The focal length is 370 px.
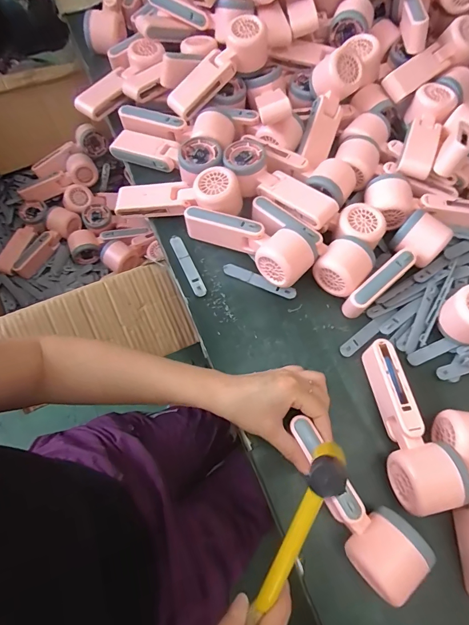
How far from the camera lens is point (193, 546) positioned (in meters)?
0.46

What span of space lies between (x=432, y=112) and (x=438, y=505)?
1.591 feet

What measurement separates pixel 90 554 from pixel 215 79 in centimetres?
61.5

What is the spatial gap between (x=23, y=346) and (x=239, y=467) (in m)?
0.39

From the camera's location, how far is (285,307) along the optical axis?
451 mm

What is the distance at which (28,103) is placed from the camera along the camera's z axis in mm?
756

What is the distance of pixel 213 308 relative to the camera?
17.68 inches

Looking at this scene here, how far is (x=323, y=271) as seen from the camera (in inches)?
17.17

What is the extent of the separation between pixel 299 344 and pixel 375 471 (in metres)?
0.15

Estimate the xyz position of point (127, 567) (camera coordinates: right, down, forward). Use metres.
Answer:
(-0.118, 0.279, 0.403)

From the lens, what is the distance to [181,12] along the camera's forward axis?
1.826 feet

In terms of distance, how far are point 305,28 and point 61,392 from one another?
58.5 centimetres

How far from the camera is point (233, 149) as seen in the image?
0.48 meters

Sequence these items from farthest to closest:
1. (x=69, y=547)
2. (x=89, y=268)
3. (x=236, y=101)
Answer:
(x=89, y=268) > (x=236, y=101) > (x=69, y=547)

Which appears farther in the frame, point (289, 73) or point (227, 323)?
point (289, 73)

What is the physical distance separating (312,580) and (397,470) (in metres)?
0.13

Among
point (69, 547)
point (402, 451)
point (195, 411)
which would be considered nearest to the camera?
point (402, 451)

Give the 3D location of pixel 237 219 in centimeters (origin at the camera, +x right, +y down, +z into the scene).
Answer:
(0.4, -11.4, 44.6)

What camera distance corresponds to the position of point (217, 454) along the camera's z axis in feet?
1.96

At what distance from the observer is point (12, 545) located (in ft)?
1.27

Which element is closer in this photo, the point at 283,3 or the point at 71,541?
the point at 71,541

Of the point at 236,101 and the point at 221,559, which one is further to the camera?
the point at 236,101

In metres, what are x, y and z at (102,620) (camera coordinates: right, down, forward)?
(-0.132, 0.309, 0.370)
